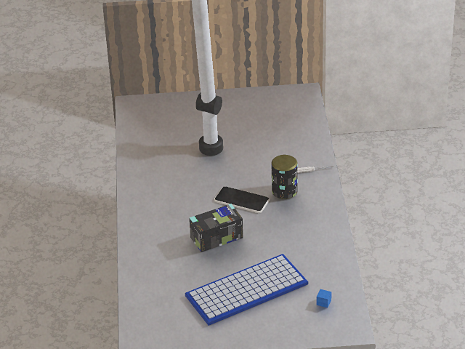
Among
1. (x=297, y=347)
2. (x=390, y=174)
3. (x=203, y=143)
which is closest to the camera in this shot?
(x=297, y=347)

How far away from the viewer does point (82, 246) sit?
482.9 cm

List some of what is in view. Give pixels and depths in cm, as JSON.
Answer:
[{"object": "can", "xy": [284, 177], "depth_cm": 390.7}, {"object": "cube", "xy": [323, 298], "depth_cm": 359.3}]

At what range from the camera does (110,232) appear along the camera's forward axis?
4.886 meters

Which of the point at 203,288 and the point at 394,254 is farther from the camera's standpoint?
the point at 394,254

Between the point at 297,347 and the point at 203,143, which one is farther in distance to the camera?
the point at 203,143

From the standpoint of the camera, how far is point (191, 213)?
3.926m

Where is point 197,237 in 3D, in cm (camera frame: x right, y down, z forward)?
(-9.6, 17.1, 378.4)

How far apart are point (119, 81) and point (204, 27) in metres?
0.591

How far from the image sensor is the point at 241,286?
12.006ft

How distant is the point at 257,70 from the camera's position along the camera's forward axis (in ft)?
14.330

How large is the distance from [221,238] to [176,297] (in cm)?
23.3

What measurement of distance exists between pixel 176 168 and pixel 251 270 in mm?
520

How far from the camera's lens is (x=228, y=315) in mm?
3587

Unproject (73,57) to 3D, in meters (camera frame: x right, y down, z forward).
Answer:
(-0.662, -0.487, 5.769)

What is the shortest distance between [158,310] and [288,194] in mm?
564

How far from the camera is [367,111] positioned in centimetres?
523.4

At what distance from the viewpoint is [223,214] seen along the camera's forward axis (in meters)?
3.805
